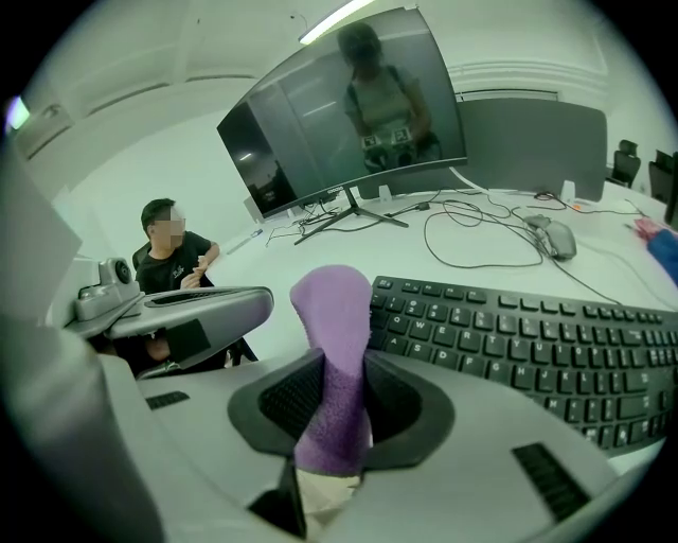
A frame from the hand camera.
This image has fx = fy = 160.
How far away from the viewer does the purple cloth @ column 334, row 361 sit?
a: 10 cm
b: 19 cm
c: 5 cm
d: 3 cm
a
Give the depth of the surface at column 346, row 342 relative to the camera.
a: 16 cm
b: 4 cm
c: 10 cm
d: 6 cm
c
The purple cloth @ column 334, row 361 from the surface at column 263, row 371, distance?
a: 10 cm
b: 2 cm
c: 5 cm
c
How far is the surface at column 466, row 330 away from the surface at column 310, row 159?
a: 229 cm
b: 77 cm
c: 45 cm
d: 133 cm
c
